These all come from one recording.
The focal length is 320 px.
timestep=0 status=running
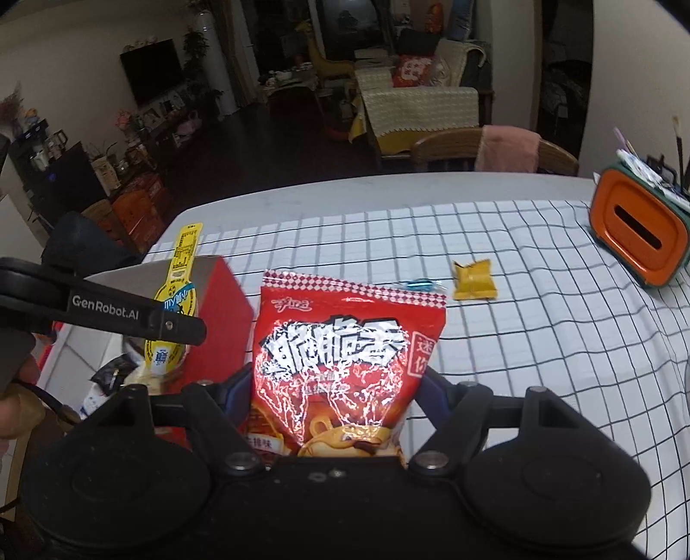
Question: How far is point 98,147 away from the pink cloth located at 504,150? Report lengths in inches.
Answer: 118.5 inches

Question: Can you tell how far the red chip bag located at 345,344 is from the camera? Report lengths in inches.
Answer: 5.2 inches

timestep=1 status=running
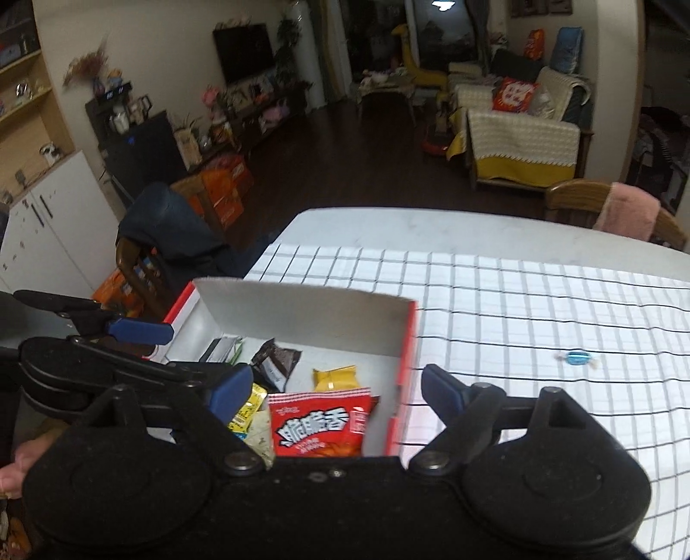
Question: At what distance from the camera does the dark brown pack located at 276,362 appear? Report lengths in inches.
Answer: 14.2 inches

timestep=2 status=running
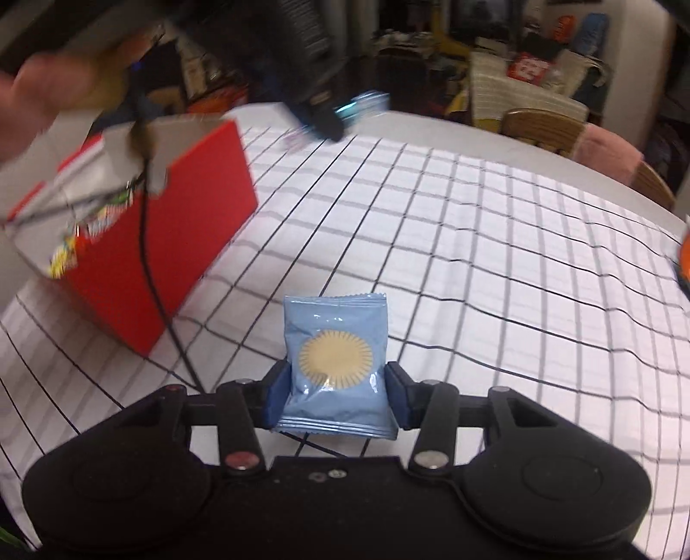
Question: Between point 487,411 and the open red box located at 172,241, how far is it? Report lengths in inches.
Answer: 9.6 inches

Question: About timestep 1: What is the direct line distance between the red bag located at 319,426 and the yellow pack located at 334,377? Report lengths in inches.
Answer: 3.4 inches

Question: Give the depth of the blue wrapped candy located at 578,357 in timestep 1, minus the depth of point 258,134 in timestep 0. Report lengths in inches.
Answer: -102.8 inches

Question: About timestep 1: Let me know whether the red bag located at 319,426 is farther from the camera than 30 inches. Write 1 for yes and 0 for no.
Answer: 0

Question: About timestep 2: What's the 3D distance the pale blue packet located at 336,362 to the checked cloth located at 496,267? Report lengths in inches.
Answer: 8.0 inches

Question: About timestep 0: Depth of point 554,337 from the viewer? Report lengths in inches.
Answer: 12.8 inches

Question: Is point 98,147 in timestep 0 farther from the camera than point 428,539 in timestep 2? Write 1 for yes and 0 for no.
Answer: 1

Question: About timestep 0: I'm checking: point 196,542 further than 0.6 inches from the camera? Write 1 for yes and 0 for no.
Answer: 1

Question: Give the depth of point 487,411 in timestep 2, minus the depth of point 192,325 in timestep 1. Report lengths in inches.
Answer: -11.8 inches

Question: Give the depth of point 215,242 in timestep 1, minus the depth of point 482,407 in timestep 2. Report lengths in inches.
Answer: 31.3 inches

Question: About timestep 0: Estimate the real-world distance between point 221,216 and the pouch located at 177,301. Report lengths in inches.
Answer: 17.7 inches

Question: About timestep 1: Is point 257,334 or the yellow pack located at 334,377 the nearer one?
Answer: the yellow pack located at 334,377

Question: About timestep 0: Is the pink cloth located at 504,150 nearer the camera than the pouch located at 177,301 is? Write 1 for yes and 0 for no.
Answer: 0

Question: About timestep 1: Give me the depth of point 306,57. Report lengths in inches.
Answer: 136.7 inches

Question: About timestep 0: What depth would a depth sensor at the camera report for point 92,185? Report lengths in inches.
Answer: 67.0 inches

